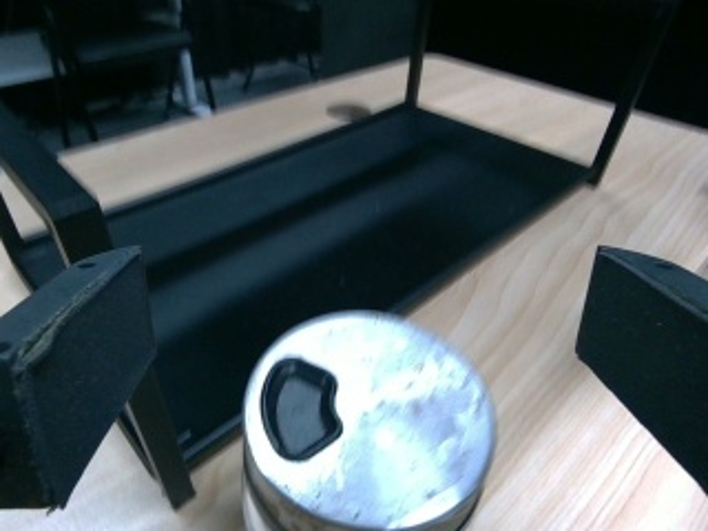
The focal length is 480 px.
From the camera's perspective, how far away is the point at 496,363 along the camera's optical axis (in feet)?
1.020

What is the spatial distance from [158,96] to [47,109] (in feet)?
1.526

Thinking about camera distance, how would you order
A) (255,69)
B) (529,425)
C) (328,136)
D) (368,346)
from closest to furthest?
(368,346) < (529,425) < (328,136) < (255,69)

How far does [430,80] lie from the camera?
0.760 metres

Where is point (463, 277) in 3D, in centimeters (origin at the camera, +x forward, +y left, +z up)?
(38.0, -8.5, -1.0)

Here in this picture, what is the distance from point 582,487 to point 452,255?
0.191m

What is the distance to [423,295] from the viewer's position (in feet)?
1.162

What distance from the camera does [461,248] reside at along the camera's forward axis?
0.400m

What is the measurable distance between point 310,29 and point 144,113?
1.127 meters

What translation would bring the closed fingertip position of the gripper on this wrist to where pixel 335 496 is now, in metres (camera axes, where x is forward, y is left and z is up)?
(0.033, 0.009, -0.063)

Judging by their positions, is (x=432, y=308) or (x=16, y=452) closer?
(x=16, y=452)

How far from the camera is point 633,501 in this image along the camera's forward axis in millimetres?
246

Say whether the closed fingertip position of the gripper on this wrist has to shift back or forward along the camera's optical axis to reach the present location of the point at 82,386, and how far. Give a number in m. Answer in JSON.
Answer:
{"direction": "back", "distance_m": 0.045}

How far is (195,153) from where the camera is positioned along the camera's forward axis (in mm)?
520

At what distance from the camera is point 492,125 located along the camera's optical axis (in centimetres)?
62.4

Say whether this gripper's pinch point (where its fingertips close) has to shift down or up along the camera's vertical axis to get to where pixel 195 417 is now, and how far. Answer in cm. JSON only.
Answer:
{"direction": "down", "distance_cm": 7.6}

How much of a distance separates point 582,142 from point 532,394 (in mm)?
408

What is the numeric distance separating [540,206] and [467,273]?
0.134 meters

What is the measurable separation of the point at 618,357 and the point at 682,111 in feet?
3.328

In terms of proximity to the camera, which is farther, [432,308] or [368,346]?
[432,308]

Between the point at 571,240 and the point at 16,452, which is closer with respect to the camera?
the point at 16,452

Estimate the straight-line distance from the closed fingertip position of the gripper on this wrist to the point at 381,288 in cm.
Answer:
24.0

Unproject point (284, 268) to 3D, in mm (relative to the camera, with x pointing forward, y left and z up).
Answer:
(365, 54, -3)

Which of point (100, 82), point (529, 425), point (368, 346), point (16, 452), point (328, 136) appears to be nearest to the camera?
point (16, 452)

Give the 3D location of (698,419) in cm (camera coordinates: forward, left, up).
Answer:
(7.1, -4.9, -2.2)

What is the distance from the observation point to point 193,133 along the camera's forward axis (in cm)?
56.3

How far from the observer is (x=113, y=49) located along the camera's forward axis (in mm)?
1465
